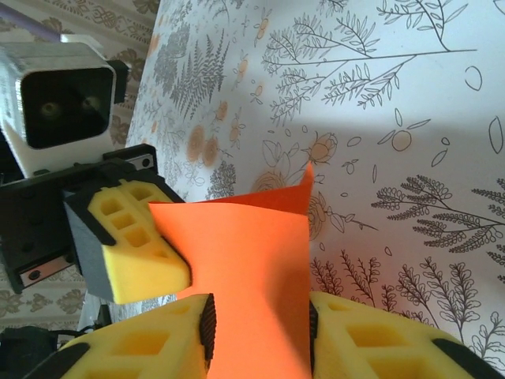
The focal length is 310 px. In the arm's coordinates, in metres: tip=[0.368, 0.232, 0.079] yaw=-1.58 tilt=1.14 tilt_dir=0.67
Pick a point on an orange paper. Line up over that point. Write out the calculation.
Orange paper: pixel (242, 245)
Going straight down, the gripper lands at: (297, 305)
Offset right in the image: about -0.015 m
Offset up in the image: about 0.021 m
Image right, in the arm's axes = (cos(yaw), sin(yaw)) = (cos(-1.58), sin(-1.58)) = (-0.009, -1.000)
Image up, in the arm's axes = (-sin(yaw), cos(yaw)) = (1.000, -0.009)
Move = offset right * image right + offset up * image up = -0.015 * (-0.009, -1.000) + 0.021 * (1.000, -0.009) = (0.021, 0.015) m
Goal = tip + move = (0.368, 0.232) + (0.021, 0.015) = (0.389, 0.247) m
Length of the move = sqrt(0.021^2 + 0.015^2) = 0.026 m
Lined up already (within 0.02 m)? 0.026 >= 0.02, so no
